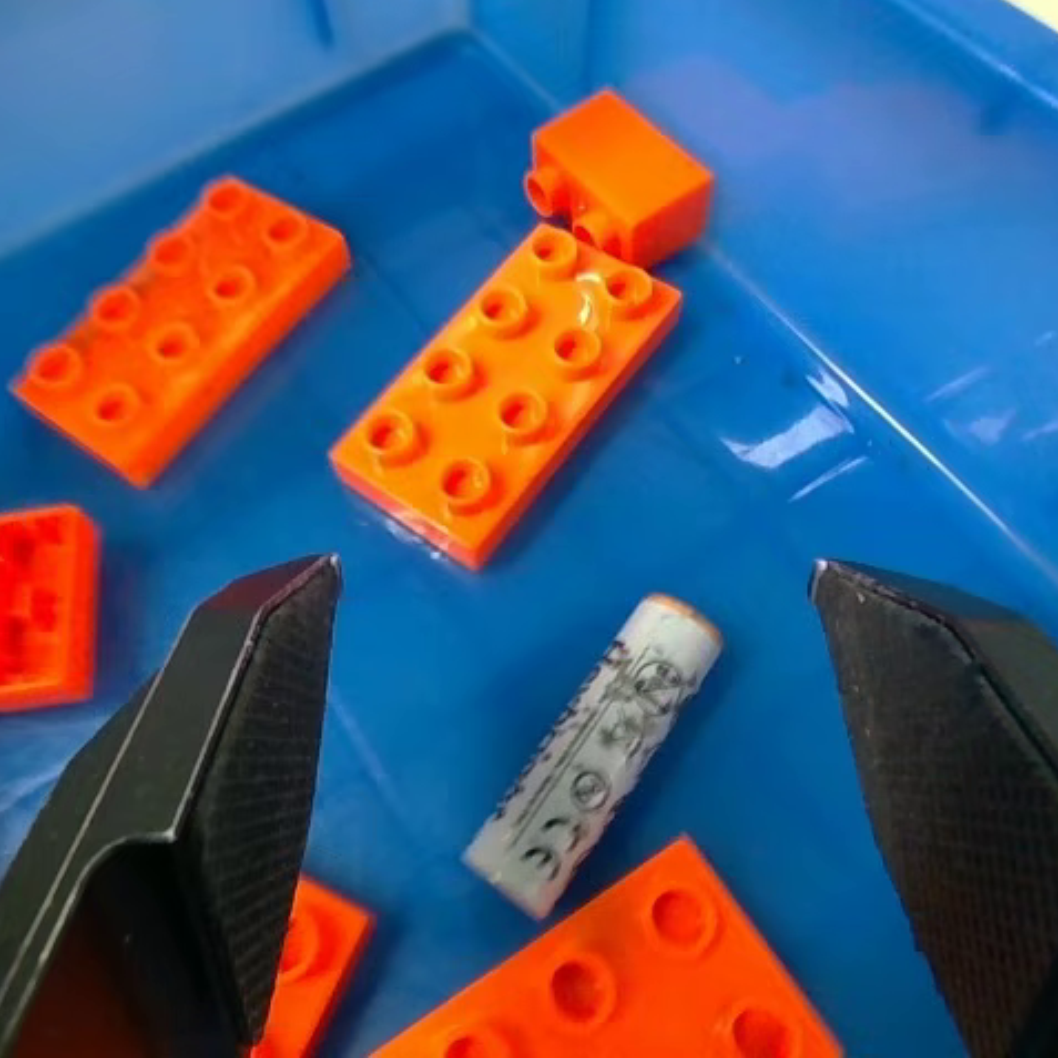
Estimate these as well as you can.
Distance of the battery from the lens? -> Around 0.125 metres.
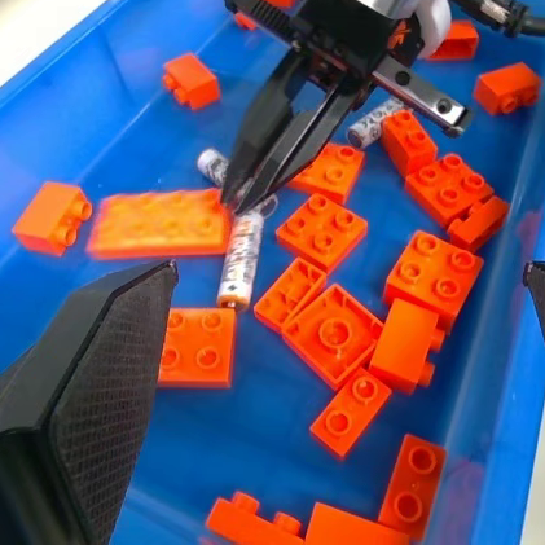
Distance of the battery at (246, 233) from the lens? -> Around 0.226 metres.
